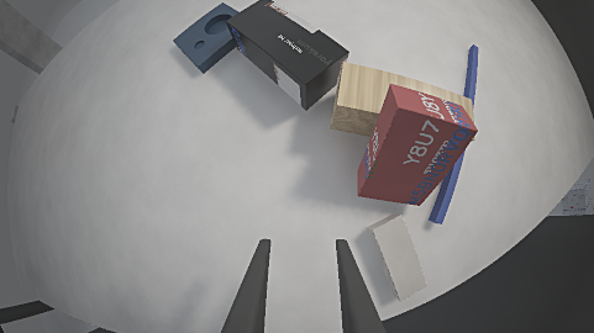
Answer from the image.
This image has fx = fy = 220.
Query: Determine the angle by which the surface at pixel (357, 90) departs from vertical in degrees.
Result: 90°.
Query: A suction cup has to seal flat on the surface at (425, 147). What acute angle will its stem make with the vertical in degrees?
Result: 58°.
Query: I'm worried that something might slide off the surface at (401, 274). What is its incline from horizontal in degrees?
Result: 0°.
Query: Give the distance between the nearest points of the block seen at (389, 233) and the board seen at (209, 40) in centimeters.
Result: 23 centimetres.
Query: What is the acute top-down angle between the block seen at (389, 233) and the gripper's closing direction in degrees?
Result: 67°.
